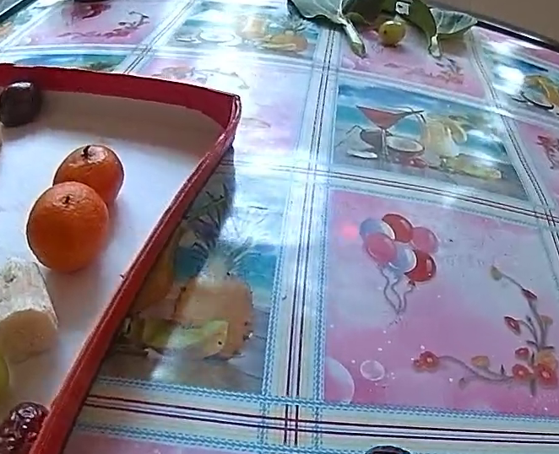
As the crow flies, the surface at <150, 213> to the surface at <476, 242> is 16 centimetres.
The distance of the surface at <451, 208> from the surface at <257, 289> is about 12 centimetres.
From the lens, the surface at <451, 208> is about 27 centimetres away.
